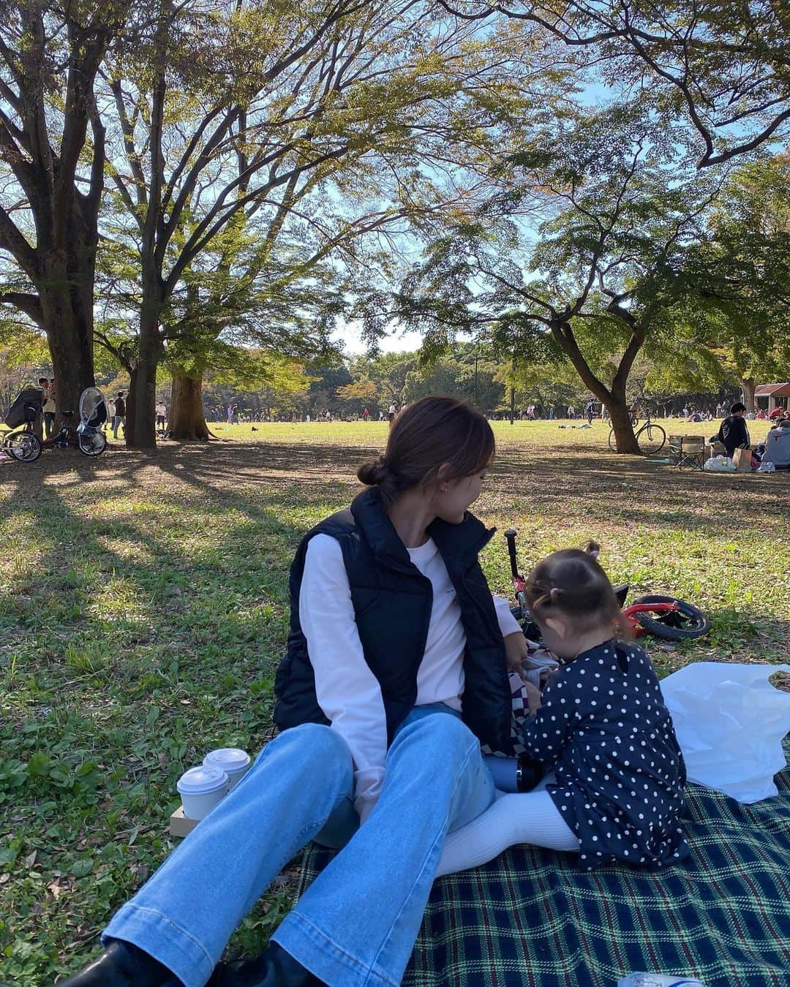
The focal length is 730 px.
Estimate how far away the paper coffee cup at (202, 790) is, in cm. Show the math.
Endpoints: (199, 765), (199, 822)
True span ≈ 16.2 cm
Span in the image = 822 − 765 = 57 px
Depth = focal length × true span ÷ span in the image = 730 × 16.2 ÷ 57 = 207.5 cm
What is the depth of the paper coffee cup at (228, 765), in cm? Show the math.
Endpoints: (209, 752), (239, 781)
True span ≈ 12.8 cm
Span in the image = √((239 − 209)² + (781 − 752)²) = 42 px
Depth = focal length × true span ÷ span in the image = 730 × 12.8 ÷ 42 = 222.5 cm
